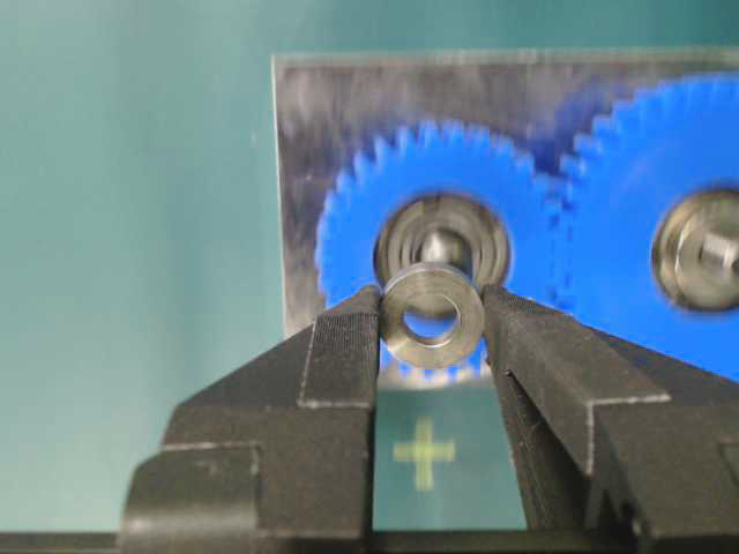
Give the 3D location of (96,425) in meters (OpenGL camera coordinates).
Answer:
(-0.096, -0.049, -0.268)

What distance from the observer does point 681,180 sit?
0.615ft

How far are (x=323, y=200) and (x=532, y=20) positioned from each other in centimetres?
8.9

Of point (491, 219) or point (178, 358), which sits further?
point (178, 358)

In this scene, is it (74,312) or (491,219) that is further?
(74,312)

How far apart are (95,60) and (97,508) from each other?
0.521ft

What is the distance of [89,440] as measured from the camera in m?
0.270

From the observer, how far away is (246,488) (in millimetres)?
76

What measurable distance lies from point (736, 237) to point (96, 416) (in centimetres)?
21.3

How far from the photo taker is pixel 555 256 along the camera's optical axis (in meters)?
0.192

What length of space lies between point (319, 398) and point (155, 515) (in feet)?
0.087

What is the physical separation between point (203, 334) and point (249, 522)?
0.194 meters

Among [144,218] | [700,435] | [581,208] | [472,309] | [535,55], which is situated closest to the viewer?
[700,435]

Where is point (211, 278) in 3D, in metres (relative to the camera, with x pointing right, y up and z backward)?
(-0.052, 0.003, -0.256)

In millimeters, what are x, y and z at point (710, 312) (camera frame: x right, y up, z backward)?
(91, -6, -196)

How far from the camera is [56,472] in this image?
0.272 meters

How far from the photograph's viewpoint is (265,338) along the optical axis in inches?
10.30

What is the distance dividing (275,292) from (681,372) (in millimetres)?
173

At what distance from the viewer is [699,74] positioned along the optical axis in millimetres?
220

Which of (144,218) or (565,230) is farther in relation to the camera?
(144,218)

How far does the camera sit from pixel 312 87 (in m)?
0.219

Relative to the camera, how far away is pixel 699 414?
0.292 feet

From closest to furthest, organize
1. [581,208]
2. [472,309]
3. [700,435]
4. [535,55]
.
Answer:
1. [700,435]
2. [472,309]
3. [581,208]
4. [535,55]
